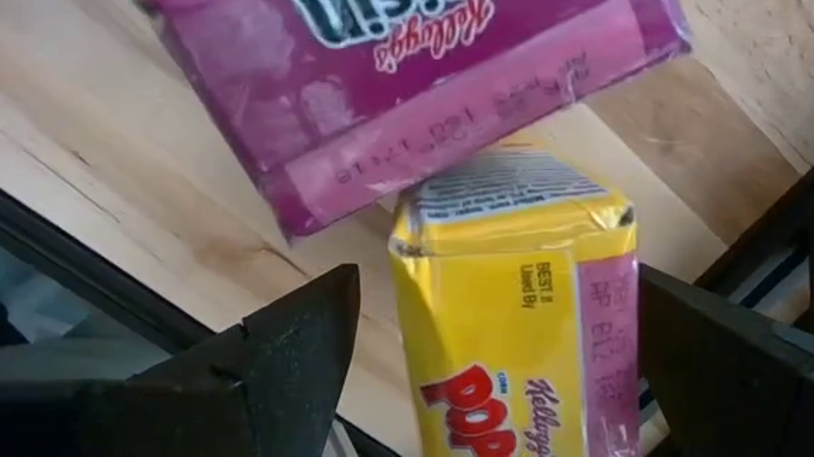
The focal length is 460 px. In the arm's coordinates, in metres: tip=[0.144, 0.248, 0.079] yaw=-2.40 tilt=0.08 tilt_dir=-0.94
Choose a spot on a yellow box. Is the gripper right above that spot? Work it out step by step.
Yellow box: at (514, 241)
Going straight down, the gripper lands at: (495, 280)
Error right in the picture ≈ -0.001 m
Error up in the picture ≈ 0.023 m
Picture right, in the arm's axes = (cos(yaw), sin(yaw)) = (cos(-2.40), sin(-2.40)) = (-0.737, -0.675)
Picture up, in the arm's axes = (-sin(yaw), cos(yaw)) = (0.675, -0.737)
Move = error right · picture right + error up · picture up = -0.001 · (-0.737, -0.675) + 0.023 · (0.675, -0.737) = (0.016, -0.016) m
Target = tip + move = (0.144, 0.248) + (0.016, -0.016) = (0.160, 0.232) m
Distance to move = √(0.016² + (-0.016)²) = 0.023 m
Lined up (within 0.02 m)? 0.023 ≥ 0.02, so no
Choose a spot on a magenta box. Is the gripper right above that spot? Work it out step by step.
Magenta box: at (372, 57)
Going straight down, the gripper lands at: (495, 280)
Error right in the picture ≈ -0.021 m
Error up in the picture ≈ 0.051 m
Picture right, in the arm's axes = (cos(yaw), sin(yaw)) = (cos(-2.40), sin(-2.40)) = (-0.737, -0.675)
Picture up, in the arm's axes = (-sin(yaw), cos(yaw)) = (0.675, -0.737)
Move = error right · picture right + error up · picture up = -0.021 · (-0.737, -0.675) + 0.051 · (0.675, -0.737) = (0.050, -0.023) m
Target = tip + move = (0.144, 0.248) + (0.050, -0.023) = (0.194, 0.225) m
Distance to move = √(0.050² + (-0.023)²) = 0.055 m
Lined up (within 0.02 m)? 0.055 ≥ 0.02, so no
